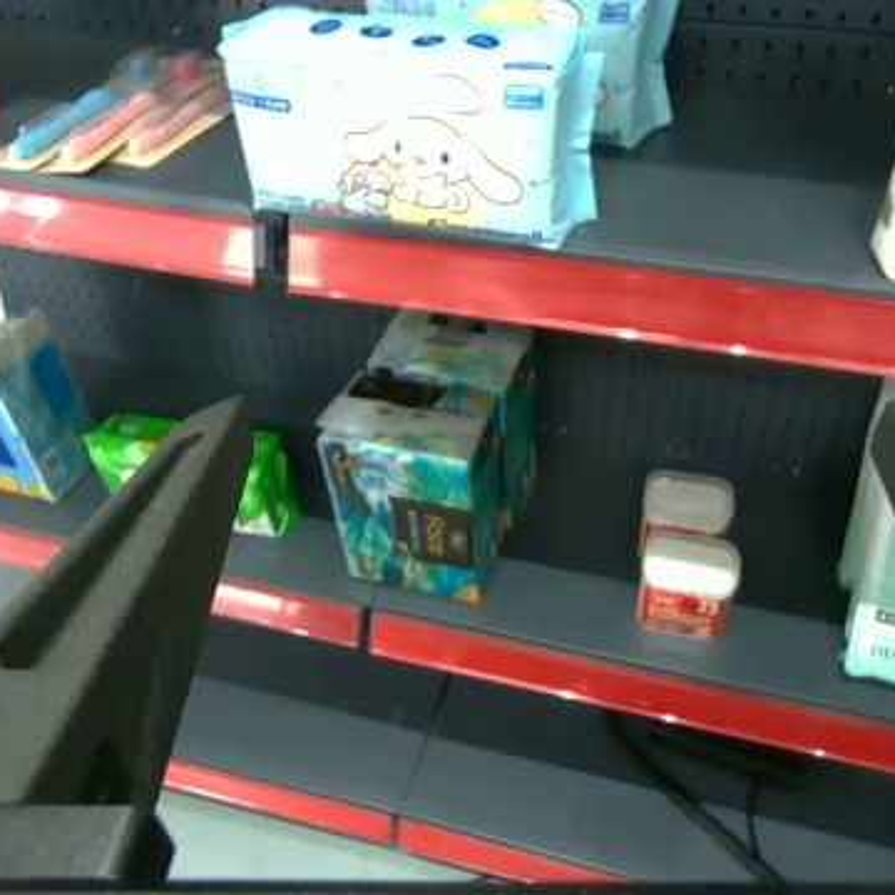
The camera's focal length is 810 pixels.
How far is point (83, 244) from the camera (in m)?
0.536
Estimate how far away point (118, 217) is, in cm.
52.5
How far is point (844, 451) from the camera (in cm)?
83.0
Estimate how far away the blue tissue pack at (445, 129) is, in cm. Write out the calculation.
Real span ≈ 20.3 cm
Edges: (237, 112), (589, 141)
Apparent span = √((589 - 237)² + (141 - 112)²) = 353 px
Distance = focal length × real span / apparent span = 810 × 20.3 / 353 = 46.6 cm
